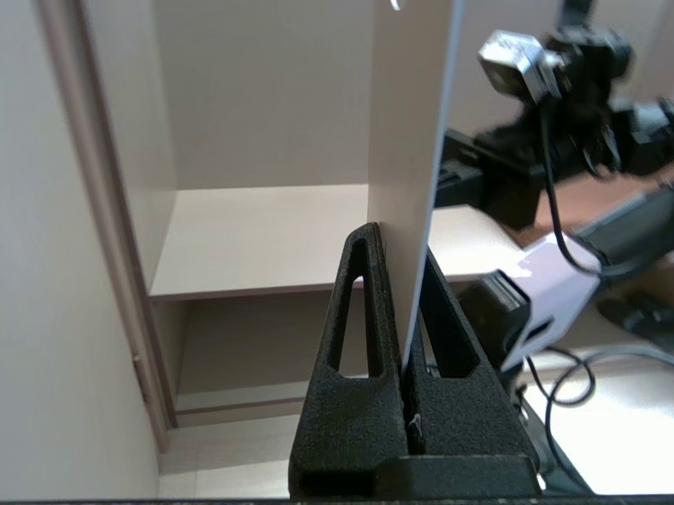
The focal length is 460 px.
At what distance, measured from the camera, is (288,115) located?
1.16 m

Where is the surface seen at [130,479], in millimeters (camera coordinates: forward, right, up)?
(744, -339, -373)

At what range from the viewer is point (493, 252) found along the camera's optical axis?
104.5 cm

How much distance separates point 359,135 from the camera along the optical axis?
1210 millimetres

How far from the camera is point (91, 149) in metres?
0.66

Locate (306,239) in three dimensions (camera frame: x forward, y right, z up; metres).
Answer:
(1.046, -0.070, 0.030)

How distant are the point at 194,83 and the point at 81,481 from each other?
0.86 metres

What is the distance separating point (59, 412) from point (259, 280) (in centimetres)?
44.8

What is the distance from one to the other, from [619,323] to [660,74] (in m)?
0.72

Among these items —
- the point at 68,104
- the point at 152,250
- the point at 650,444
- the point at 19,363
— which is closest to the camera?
the point at 19,363

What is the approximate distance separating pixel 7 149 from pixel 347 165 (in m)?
0.89

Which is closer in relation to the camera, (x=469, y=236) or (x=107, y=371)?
(x=107, y=371)

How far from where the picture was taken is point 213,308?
50.15 inches

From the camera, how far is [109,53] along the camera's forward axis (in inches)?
27.48

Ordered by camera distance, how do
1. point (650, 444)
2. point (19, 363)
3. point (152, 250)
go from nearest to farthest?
1. point (19, 363)
2. point (152, 250)
3. point (650, 444)

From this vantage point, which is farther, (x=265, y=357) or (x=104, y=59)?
(x=265, y=357)

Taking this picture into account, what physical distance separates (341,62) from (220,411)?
87.0 centimetres

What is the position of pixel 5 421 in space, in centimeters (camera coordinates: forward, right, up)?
(40.6, -29.6, -15.1)

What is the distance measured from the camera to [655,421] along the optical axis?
3.721 feet

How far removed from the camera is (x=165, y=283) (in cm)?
88.0

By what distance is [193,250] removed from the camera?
3.220 ft

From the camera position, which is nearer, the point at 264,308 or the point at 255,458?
the point at 255,458

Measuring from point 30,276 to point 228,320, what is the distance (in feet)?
2.61
